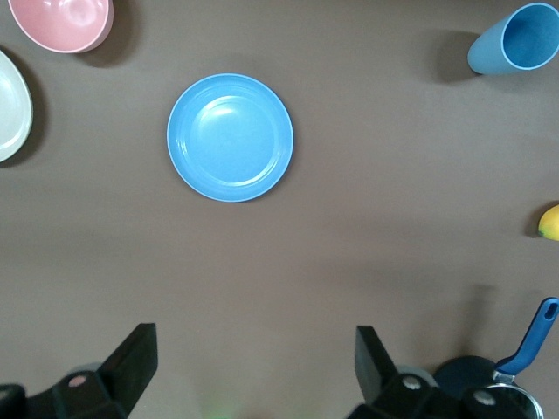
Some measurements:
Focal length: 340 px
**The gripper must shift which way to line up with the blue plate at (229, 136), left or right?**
left

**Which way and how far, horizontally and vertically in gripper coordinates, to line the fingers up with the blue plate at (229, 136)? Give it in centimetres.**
7.1 cm to the left, 13.5 cm up

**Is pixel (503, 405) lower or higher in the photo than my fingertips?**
lower

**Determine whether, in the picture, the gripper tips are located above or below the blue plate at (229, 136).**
below

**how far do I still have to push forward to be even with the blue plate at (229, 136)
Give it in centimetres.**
40.5 cm

